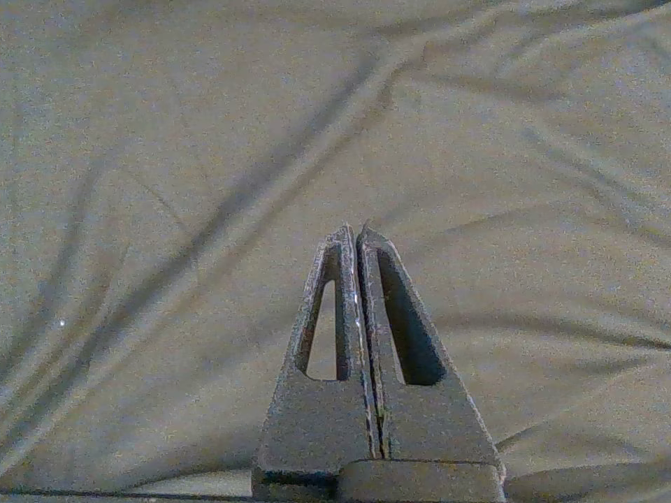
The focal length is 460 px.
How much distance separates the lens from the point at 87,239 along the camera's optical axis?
208 mm

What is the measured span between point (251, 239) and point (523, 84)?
0.191 meters

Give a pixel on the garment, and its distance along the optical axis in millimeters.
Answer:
(146, 175), 215 millimeters

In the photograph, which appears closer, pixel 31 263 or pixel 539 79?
pixel 31 263

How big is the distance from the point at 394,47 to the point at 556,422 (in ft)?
0.809

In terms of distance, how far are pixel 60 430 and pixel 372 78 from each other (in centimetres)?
23.9

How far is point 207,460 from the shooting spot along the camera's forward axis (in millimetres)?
234

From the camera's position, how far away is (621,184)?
0.293m

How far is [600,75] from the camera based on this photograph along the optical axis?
0.298 metres

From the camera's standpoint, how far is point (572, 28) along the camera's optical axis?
0.288 metres

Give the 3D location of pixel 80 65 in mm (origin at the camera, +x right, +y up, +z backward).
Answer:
(-118, 86, -204)

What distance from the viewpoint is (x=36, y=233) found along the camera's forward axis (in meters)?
0.202

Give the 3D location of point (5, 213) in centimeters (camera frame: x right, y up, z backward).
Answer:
(-15.0, 1.7, -19.8)

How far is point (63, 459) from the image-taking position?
0.697 ft

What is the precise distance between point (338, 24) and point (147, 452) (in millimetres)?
242

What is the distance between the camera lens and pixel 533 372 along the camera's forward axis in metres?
0.280

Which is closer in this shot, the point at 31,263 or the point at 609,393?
the point at 31,263
